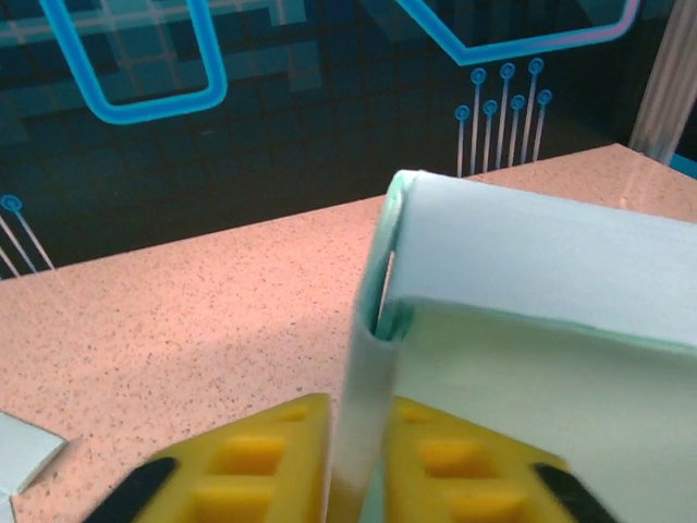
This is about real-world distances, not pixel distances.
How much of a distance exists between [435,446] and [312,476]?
0.83 inches

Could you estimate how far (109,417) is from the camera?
1.027 ft

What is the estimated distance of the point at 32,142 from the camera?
0.406 metres

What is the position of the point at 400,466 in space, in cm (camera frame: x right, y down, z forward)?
(0.8, 3.0, 6.2)

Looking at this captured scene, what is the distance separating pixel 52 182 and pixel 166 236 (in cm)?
12.2

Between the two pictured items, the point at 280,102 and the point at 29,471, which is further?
the point at 280,102

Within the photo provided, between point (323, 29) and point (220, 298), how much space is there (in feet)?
0.929

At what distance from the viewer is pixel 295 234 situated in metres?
0.485

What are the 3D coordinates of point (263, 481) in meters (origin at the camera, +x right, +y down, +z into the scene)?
(-0.012, 0.030, 0.058)

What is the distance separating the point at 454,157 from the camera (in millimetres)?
535

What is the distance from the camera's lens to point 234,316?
15.22 inches

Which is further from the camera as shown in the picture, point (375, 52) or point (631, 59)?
point (631, 59)

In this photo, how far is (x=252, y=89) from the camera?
43.2 cm

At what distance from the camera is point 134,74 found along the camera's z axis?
0.398 meters

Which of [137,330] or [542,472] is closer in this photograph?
[542,472]

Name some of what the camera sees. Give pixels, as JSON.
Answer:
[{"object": "box", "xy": [524, 338]}]

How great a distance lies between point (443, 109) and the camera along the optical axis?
496 mm
